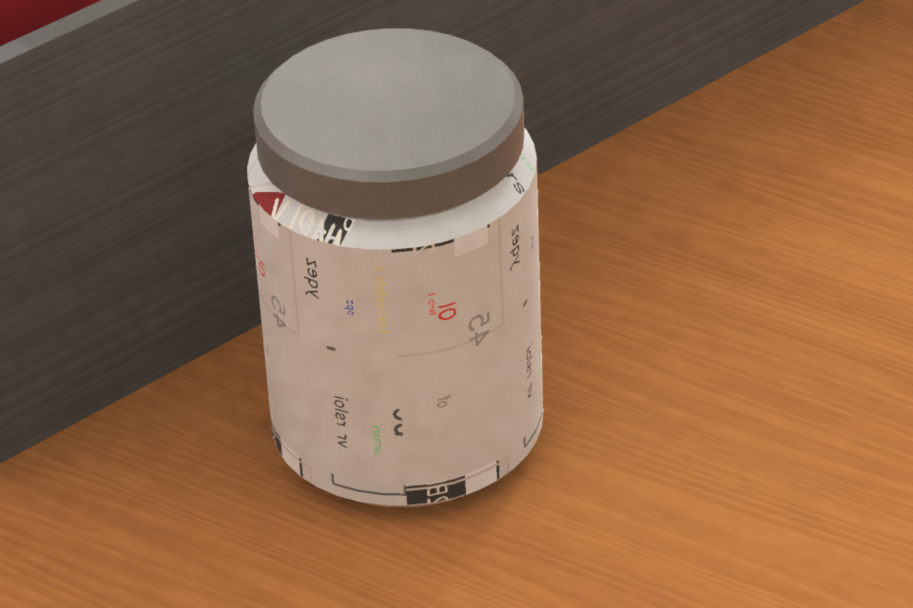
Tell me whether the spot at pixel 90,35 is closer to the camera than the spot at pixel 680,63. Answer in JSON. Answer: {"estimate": true}
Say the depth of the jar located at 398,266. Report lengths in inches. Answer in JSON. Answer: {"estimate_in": 29.9}
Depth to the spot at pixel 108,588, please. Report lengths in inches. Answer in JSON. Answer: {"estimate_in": 31.3}
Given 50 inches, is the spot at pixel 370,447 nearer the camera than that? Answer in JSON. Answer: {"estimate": true}
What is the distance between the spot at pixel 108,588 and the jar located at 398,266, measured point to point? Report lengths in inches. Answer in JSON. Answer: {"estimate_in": 4.6}
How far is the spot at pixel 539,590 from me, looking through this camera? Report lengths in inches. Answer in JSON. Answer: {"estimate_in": 31.1}
